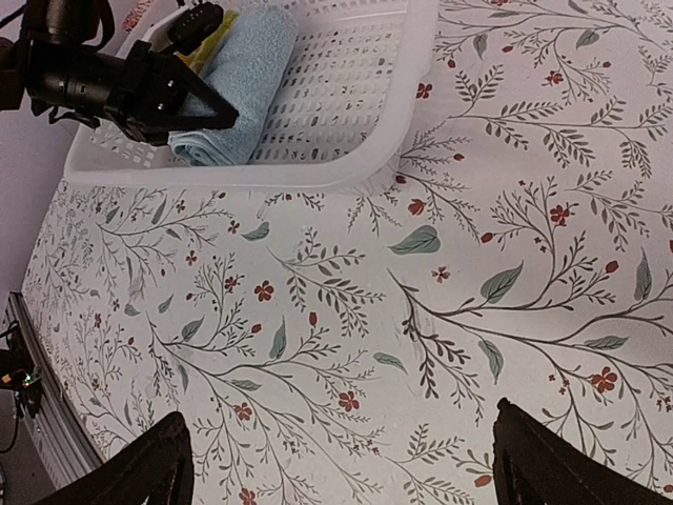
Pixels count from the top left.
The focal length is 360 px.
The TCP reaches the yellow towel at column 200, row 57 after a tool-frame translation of 136 mm to the left, 131 mm up and 292 mm forward.
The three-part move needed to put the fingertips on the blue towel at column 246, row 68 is 80 mm to the left, 112 mm up and 260 mm forward.
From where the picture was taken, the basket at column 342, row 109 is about 286 mm away.
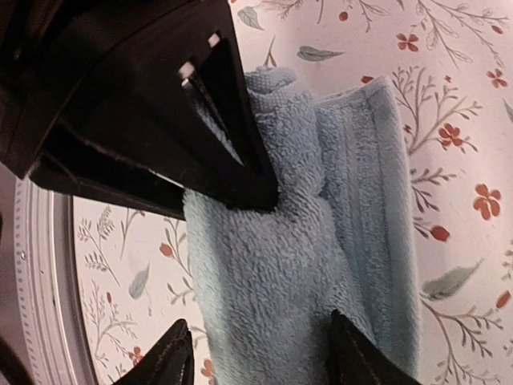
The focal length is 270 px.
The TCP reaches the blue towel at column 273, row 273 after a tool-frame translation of 4 mm to the right, 29 mm up and 1 mm forward.
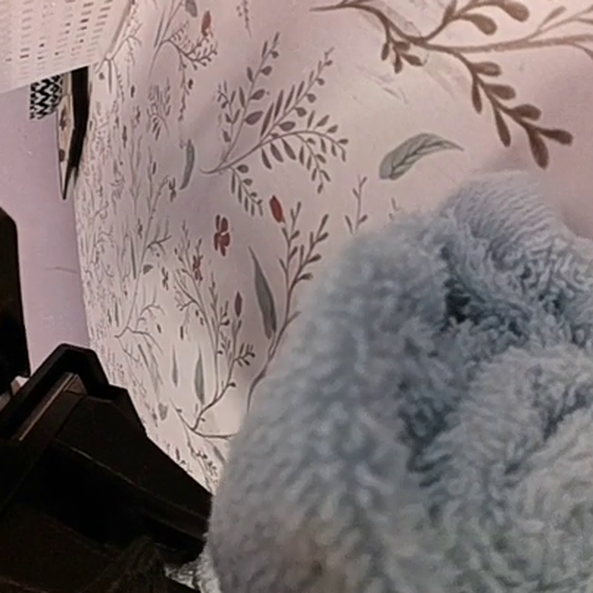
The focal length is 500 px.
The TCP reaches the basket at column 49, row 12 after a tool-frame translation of 174 mm to the left, 149 mm up and 244 mm forward.
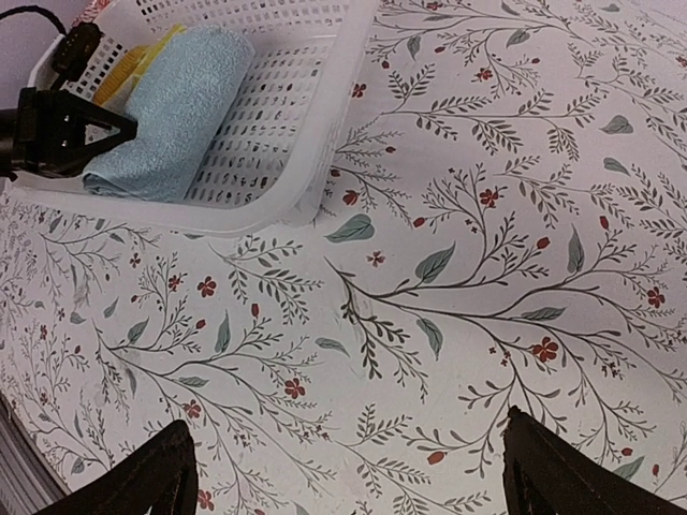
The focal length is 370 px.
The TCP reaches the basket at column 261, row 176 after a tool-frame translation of 67 mm to the left, 24 mm up and 221 mm forward.
